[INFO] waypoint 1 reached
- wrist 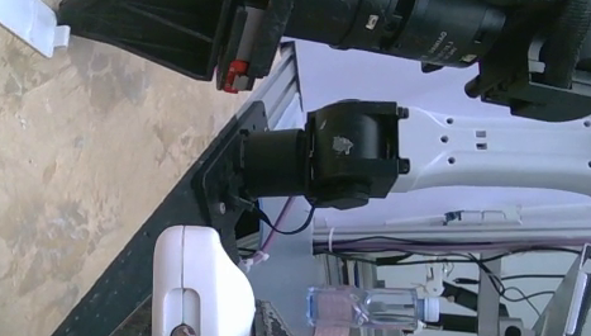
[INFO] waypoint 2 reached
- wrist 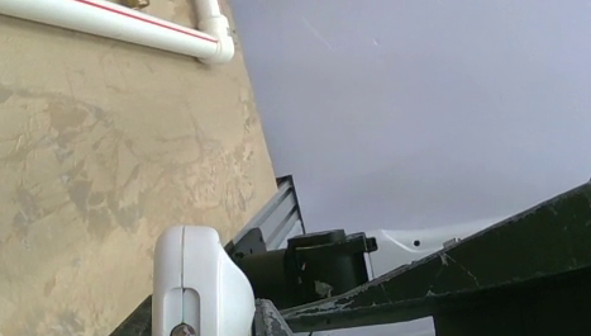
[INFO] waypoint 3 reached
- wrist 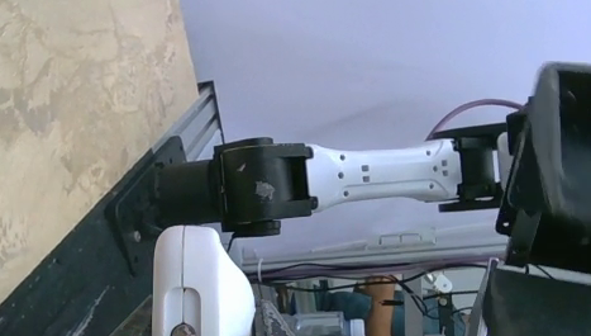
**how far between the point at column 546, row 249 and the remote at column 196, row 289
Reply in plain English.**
Just about 20.1 cm.

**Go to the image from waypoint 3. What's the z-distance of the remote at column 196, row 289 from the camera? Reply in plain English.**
I'd estimate 11.0 cm.

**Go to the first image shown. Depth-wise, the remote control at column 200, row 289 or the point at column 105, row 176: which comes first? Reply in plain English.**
The remote control at column 200, row 289, it seems.

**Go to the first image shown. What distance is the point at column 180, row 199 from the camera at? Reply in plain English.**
I'd estimate 40.1 cm.

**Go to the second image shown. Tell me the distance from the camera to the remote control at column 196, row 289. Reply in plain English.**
The depth is 11.8 cm.

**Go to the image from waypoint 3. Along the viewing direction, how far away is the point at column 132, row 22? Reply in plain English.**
It's about 53.2 cm away.

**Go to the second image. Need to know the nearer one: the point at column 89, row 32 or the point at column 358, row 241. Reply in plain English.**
It's the point at column 89, row 32.

